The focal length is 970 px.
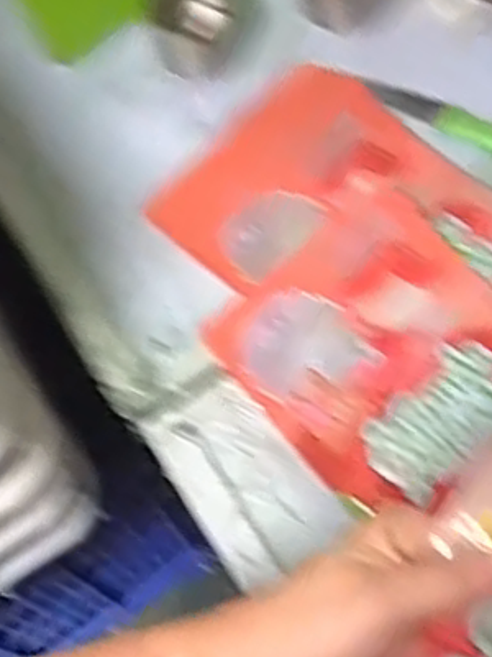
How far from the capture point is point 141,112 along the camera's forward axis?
724 mm

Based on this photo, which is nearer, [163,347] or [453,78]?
[163,347]

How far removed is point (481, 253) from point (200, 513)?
0.773 ft

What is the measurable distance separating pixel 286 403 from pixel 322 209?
0.434 feet

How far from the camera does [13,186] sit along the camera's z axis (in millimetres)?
731

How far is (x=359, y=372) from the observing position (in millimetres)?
584

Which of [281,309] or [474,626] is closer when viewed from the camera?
[474,626]

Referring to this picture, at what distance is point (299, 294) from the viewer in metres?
0.612

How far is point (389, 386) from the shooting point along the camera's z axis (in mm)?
575

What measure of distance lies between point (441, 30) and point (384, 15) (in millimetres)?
43

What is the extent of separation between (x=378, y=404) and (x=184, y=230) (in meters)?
0.184

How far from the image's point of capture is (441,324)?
1.905 feet

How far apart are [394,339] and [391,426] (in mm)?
54

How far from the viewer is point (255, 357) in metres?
0.603

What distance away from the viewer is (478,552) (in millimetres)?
359

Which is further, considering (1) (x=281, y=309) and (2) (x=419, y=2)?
(2) (x=419, y=2)

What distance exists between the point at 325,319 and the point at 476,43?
0.256 m

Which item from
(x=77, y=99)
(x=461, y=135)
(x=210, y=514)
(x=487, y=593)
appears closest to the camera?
(x=487, y=593)

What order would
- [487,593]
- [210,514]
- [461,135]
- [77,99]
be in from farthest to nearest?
[77,99], [461,135], [210,514], [487,593]

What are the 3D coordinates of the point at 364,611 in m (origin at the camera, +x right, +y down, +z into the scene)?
(0.043, 0.102, 0.341)

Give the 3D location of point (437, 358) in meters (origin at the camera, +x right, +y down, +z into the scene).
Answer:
(0.115, 0.018, 0.574)

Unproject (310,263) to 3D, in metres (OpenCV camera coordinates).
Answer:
(0.042, -0.041, 0.618)

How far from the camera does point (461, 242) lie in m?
0.603
